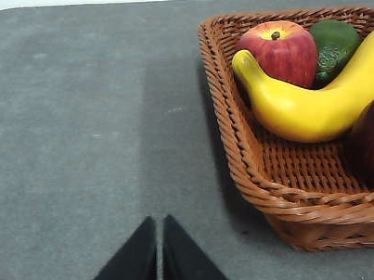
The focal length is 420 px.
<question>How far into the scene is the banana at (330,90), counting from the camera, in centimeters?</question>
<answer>That's 32.3 cm.</answer>
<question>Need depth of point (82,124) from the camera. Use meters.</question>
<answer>Approximately 0.382 m.</answer>
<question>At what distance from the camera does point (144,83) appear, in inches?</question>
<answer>Its depth is about 17.7 in.</answer>
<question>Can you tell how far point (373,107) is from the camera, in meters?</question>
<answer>Somewhere near 0.280 m.</answer>
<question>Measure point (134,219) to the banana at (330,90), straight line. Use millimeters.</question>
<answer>~174 mm</answer>
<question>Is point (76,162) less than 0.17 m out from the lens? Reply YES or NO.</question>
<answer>NO</answer>
